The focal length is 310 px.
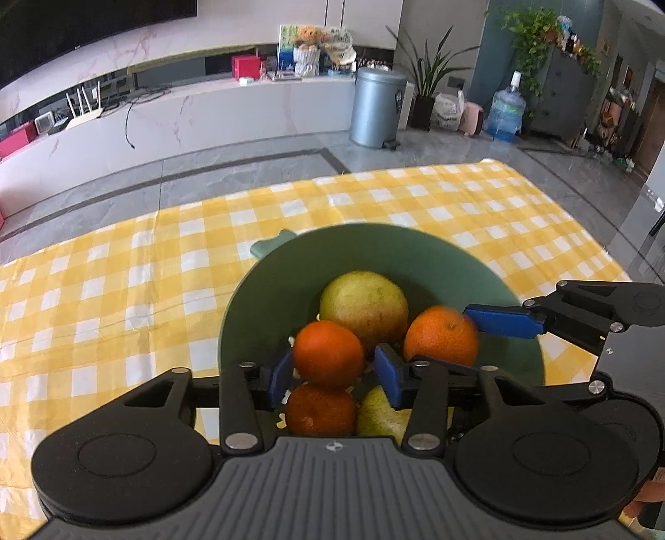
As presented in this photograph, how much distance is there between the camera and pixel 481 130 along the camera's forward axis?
205.8 cm

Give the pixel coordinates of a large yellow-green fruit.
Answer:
(364,303)

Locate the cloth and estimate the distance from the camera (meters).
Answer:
(125,290), 0.264 meters

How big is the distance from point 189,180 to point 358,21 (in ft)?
4.367

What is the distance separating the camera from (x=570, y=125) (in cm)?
225.7

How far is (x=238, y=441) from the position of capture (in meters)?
0.060

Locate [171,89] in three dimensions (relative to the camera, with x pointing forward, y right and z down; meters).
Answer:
(1.213, -0.835, -0.967)

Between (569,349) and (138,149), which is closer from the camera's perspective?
(569,349)

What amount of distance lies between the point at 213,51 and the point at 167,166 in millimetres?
691

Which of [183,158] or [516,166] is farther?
[516,166]

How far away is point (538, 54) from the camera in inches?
62.38

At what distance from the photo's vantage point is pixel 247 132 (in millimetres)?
1395

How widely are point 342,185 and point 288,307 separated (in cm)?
25.6

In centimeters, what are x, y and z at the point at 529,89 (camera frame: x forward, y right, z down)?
(182.0, 161.4, -155.8)

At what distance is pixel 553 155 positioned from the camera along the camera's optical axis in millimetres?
2087

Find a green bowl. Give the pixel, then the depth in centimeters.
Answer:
[291, 282], 21.7 centimeters

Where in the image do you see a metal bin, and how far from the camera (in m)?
[376,108], 1.341 m

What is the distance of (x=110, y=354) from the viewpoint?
216 mm

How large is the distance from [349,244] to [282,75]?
5.037ft

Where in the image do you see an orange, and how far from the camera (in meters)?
[328, 353], 0.148 meters

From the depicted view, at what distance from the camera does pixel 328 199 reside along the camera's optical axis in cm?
39.3

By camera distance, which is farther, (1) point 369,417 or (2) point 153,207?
(2) point 153,207
